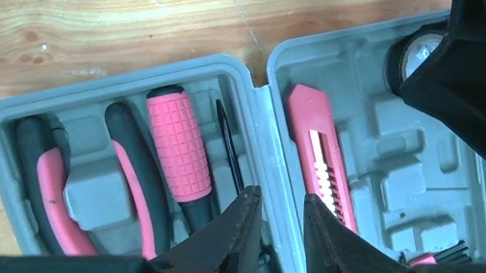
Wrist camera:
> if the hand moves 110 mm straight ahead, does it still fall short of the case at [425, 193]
No.
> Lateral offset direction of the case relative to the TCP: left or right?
right
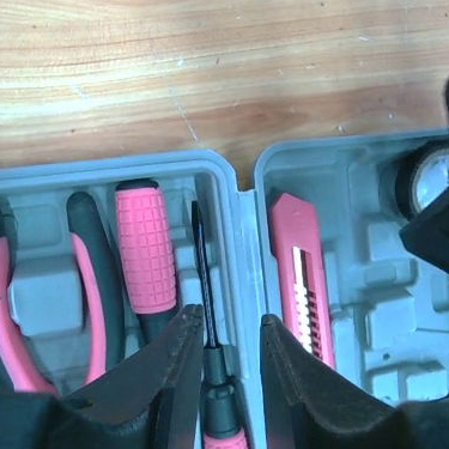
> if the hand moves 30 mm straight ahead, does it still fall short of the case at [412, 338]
Yes.
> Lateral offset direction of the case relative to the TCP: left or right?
right
